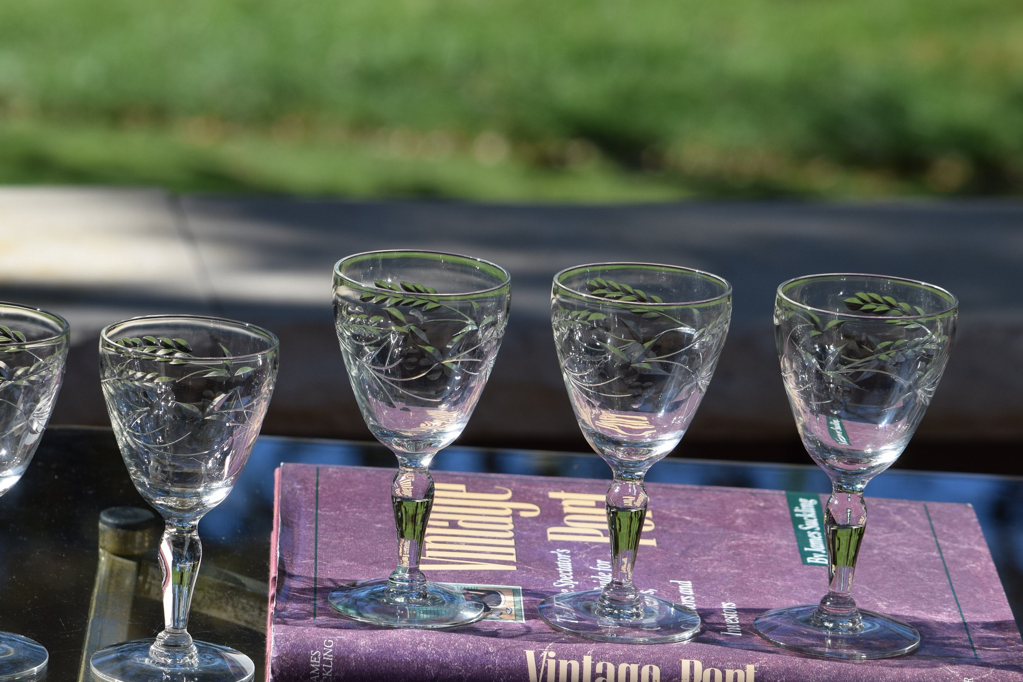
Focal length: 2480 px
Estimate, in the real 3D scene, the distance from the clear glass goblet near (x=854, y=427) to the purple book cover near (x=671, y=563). About 9.7 cm
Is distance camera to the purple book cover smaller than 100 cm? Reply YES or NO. YES
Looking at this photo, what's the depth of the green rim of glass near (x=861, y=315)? About 75.7 cm
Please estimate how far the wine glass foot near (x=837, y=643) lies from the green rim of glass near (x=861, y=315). About 10.2 cm
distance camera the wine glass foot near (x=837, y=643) About 77.1 cm
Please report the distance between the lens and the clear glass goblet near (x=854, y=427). About 76.7 cm
